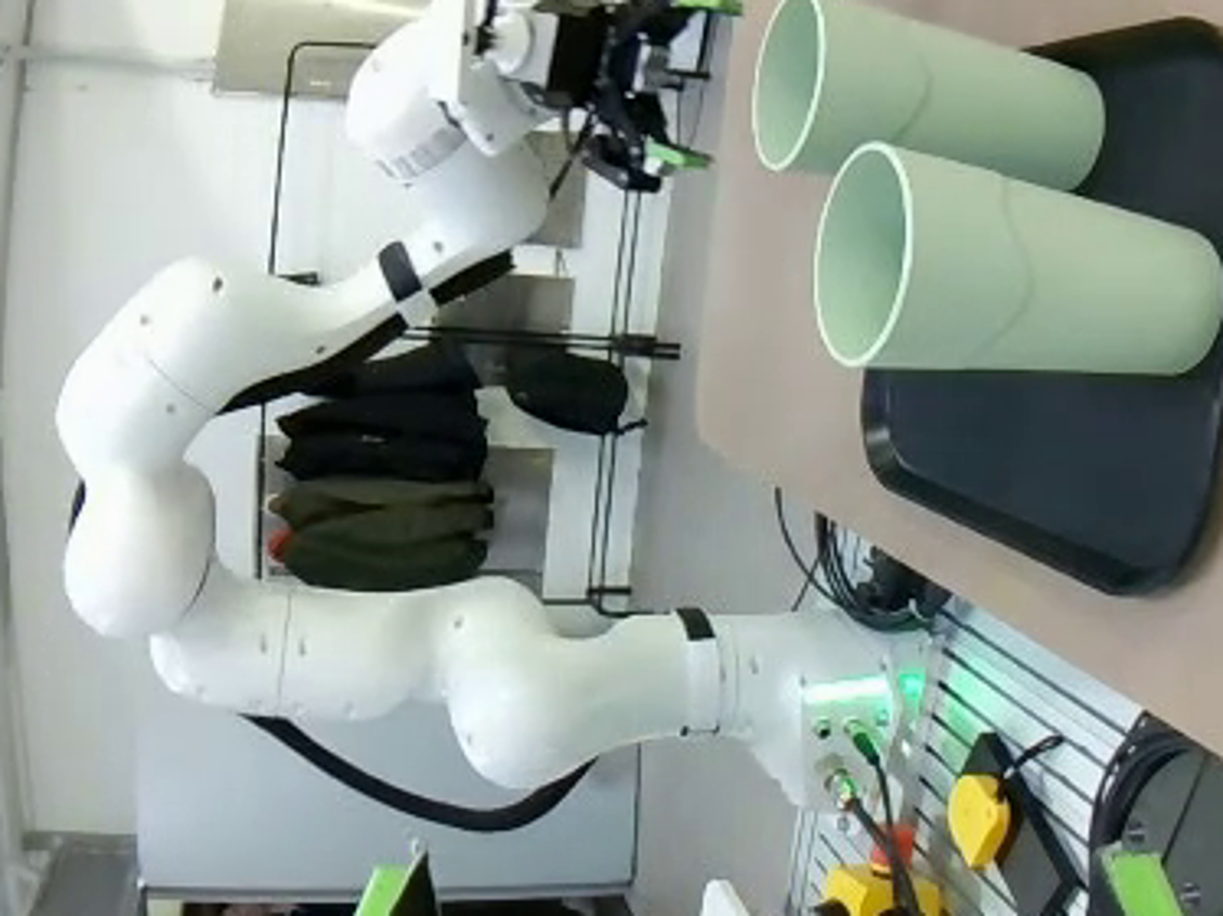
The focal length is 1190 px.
### Can you tell whether the cup seen at 949,263 is broader than 9.2 cm? Yes or no?
no

### What depth would a depth sensor at the camera report for the cup seen at 949,263 (centimetres)?
41.4 cm

